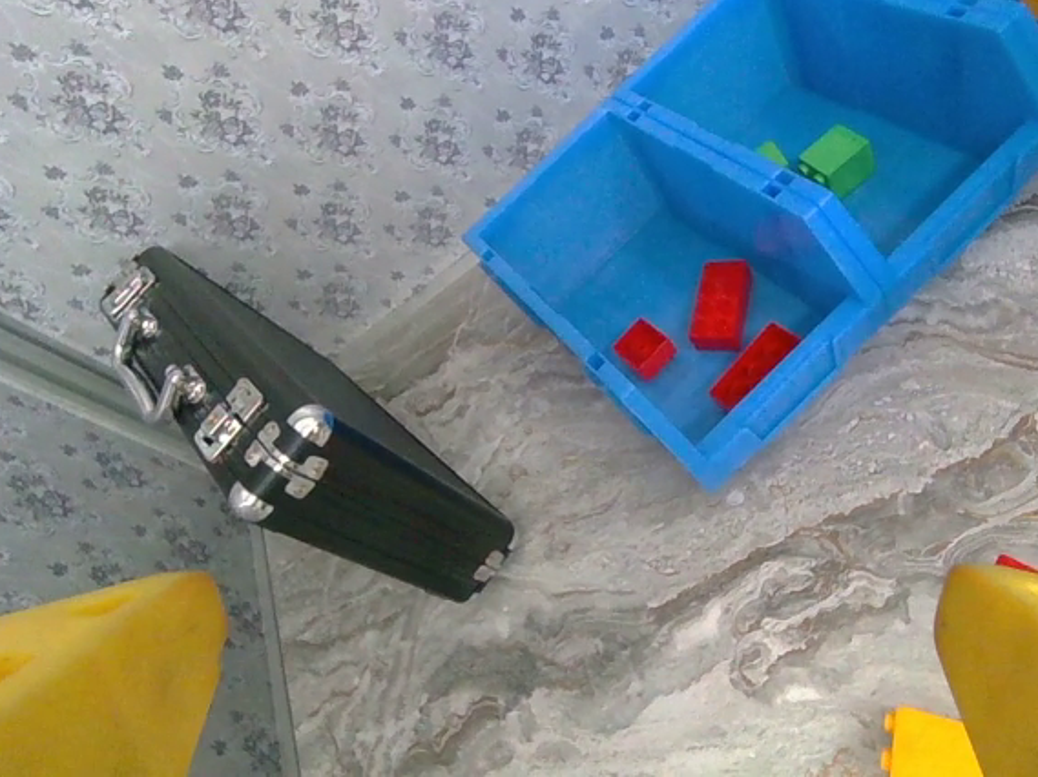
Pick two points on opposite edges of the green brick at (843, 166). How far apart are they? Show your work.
True span: about 4.3 cm
Opposite edges: (819, 138), (858, 184)
Span in pixels = sqrt((858 - 819)^2 + (184 - 138)^2) = 60 px
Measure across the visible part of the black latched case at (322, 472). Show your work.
True span: about 33.1 cm
Opposite edges: (110, 284), (465, 599)
Span in pixels = sqrt((465 - 110)^2 + (599 - 284)^2) = 475 px
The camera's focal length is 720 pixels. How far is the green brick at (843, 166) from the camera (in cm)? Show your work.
Depth = focal length * true span / span in pixels = 720 * 4.3 / 60 = 51.6 cm
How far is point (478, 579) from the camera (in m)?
0.475
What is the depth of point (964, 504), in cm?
38.7
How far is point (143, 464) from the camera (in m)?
0.641
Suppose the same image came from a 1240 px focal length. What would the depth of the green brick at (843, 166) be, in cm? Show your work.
Depth = focal length * true span / span in pixels = 1240 * 4.3 / 60 = 88.9 cm
